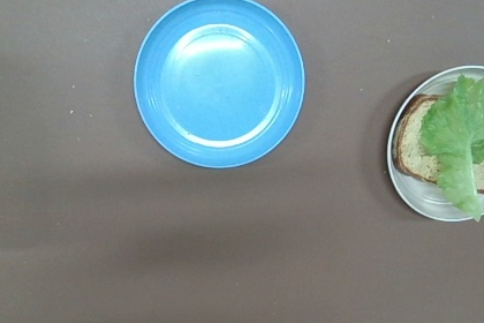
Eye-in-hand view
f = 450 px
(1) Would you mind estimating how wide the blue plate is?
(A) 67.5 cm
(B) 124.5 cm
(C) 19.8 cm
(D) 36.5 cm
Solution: (C) 19.8 cm
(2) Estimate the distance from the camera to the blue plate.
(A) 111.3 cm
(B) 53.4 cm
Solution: (B) 53.4 cm
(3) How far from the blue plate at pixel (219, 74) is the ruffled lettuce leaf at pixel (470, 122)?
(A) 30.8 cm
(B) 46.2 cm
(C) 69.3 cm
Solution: (A) 30.8 cm
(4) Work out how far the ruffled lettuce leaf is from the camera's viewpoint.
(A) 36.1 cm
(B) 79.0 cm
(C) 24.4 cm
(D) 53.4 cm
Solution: (D) 53.4 cm
